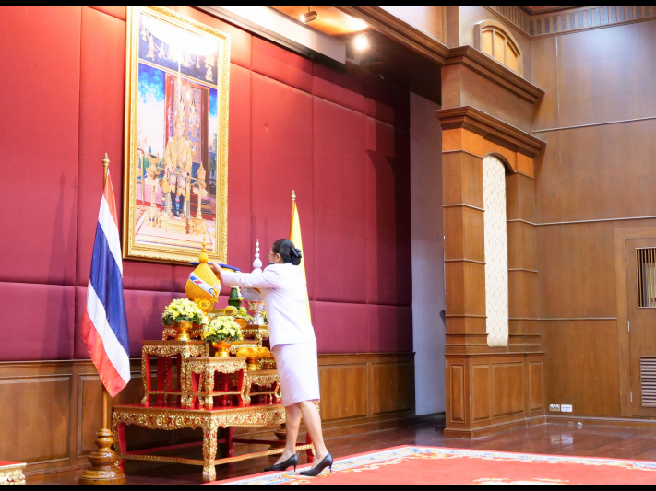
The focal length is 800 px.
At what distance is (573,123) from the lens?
901cm

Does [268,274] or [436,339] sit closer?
[268,274]

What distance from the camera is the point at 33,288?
4827 mm

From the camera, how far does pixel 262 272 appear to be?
4713 millimetres

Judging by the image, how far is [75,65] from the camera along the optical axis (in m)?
5.22

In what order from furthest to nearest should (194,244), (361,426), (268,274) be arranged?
1. (361,426)
2. (194,244)
3. (268,274)

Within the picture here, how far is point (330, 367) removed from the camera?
7344 millimetres

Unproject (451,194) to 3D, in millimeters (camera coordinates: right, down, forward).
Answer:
(1190, -489, 7737)

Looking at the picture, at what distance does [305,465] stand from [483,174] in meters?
3.96

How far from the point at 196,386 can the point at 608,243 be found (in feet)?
17.9

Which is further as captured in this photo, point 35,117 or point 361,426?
point 361,426

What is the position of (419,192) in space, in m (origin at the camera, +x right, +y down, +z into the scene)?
(1.05, -0.60, 9.20)

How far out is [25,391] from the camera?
15.5 ft

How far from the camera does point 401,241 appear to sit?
28.3 feet

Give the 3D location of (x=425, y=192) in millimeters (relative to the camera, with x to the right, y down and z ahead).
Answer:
(1135, -610, 9326)

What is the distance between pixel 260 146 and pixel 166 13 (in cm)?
140

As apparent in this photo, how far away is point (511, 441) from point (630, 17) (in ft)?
15.8

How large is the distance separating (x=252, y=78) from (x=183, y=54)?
86 centimetres

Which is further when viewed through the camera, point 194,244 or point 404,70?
point 404,70

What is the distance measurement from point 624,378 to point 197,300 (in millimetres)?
5164

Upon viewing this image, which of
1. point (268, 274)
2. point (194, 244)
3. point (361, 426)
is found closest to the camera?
point (268, 274)

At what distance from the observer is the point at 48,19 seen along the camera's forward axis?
506 centimetres

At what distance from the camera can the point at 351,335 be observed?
303 inches
